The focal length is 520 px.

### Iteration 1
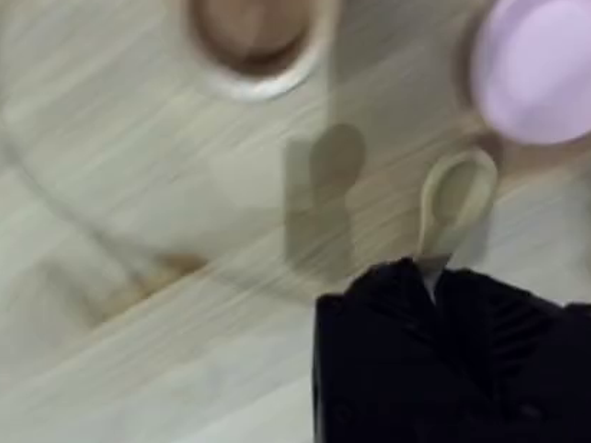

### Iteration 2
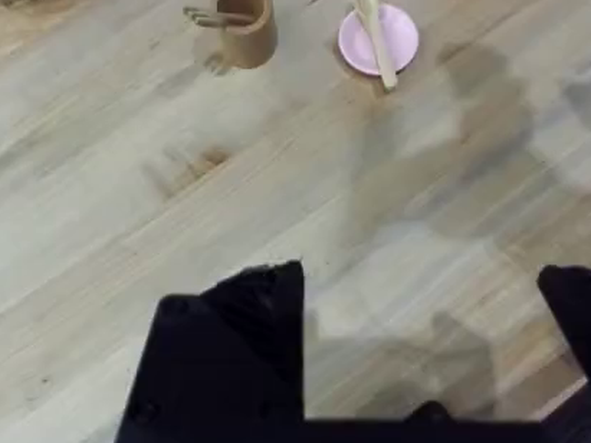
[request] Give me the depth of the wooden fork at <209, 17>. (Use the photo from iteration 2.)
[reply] 49.0cm
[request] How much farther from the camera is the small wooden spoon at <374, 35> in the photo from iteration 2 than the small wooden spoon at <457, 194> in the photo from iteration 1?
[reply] 33.8cm
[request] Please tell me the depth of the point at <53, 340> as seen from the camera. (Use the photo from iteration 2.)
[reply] 47.0cm
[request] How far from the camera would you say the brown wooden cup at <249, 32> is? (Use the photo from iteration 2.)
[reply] 48.0cm
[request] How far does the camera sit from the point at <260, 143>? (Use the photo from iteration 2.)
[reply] 51.3cm
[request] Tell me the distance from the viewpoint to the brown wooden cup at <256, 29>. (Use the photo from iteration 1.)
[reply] 22.9cm
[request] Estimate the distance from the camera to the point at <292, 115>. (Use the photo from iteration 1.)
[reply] 25.0cm
